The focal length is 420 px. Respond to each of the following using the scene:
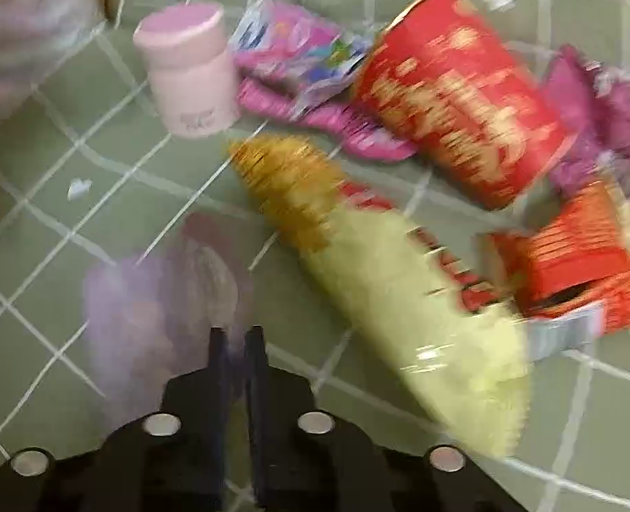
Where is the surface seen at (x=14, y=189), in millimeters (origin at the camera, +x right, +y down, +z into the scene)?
(-167, -37, 192)

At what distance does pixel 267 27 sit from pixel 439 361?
21.5cm

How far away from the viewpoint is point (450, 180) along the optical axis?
0.192 meters

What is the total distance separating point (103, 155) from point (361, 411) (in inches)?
7.59

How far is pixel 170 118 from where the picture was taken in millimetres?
215

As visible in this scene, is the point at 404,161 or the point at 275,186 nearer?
the point at 275,186

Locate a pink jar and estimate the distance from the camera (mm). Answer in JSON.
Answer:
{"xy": [190, 70], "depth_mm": 190}

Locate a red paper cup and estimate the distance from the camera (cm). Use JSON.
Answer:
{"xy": [457, 105], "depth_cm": 14.7}

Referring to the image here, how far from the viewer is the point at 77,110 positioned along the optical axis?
0.672ft

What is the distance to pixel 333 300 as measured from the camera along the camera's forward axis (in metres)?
0.148

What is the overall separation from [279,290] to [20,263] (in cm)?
13.0

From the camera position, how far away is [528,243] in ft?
0.444

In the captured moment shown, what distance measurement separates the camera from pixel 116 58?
20.7 cm

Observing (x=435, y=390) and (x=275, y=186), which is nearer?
(x=435, y=390)

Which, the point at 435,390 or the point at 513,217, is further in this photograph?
the point at 513,217

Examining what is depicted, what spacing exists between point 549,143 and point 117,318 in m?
0.181

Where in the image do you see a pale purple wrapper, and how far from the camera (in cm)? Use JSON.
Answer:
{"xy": [149, 311], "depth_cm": 15.3}

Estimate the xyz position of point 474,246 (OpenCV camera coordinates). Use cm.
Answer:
(6.8, -0.3, 17.0)

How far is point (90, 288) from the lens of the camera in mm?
162

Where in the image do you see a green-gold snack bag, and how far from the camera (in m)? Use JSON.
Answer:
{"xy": [403, 296], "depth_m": 0.127}

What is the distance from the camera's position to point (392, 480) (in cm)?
6.6
